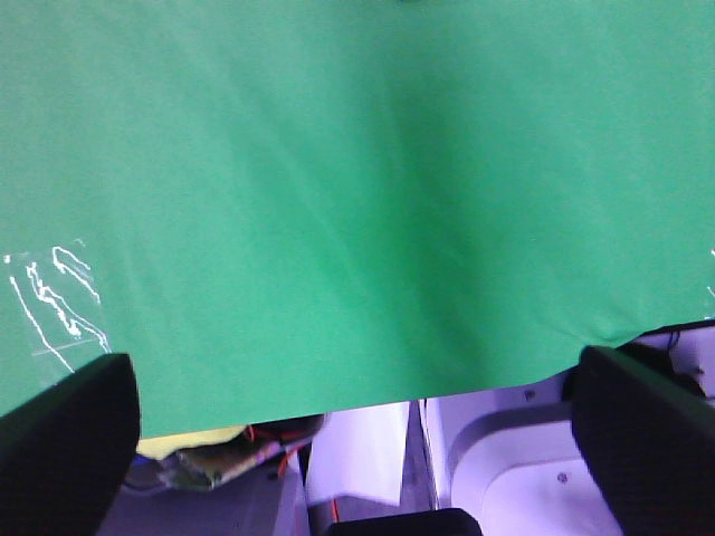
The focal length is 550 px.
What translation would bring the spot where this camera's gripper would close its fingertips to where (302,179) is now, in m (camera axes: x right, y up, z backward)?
(-0.031, 0.069, -0.197)

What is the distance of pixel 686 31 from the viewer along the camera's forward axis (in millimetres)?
304

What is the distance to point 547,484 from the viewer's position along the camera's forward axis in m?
0.36

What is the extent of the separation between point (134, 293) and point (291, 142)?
129mm

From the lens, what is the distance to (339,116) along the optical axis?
0.31 meters

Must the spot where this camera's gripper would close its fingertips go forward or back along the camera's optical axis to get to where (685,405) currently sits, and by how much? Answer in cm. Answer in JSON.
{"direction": "back", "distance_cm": 2.9}

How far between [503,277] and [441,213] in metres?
0.05

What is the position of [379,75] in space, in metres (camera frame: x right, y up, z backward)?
(0.013, 0.094, -0.308)

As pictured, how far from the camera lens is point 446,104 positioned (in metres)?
0.31

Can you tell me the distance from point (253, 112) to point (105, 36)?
8.8cm

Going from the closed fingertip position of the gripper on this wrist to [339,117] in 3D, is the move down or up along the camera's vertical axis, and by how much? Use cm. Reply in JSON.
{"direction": "up", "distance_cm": 10.3}

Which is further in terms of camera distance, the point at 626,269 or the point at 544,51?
the point at 626,269

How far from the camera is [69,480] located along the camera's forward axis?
0.09 meters

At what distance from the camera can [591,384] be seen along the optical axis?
11.3 cm

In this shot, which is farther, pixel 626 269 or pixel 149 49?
pixel 626 269

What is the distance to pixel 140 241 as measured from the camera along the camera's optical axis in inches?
12.76

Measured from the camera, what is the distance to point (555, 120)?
31.2cm

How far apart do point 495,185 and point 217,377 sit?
202 millimetres

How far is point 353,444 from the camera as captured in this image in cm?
39.4

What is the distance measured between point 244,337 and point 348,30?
0.615ft

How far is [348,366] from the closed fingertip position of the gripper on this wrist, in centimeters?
22.0

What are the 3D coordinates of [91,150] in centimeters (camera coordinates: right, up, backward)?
(-15.0, 5.3, -31.5)

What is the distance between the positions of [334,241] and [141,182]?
0.380 feet

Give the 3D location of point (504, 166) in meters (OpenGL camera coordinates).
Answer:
(0.086, 0.044, -0.317)

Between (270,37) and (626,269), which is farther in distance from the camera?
(626,269)
